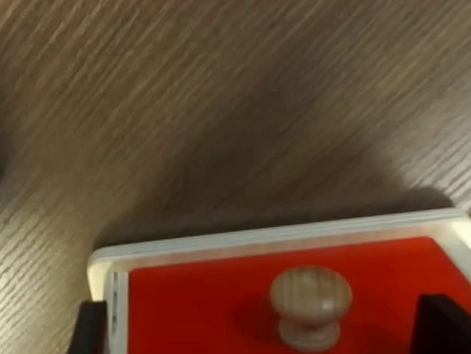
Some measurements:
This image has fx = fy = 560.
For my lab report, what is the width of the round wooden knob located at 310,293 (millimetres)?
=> 22 mm.
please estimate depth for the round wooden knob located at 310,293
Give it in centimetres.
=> 16.2 cm.
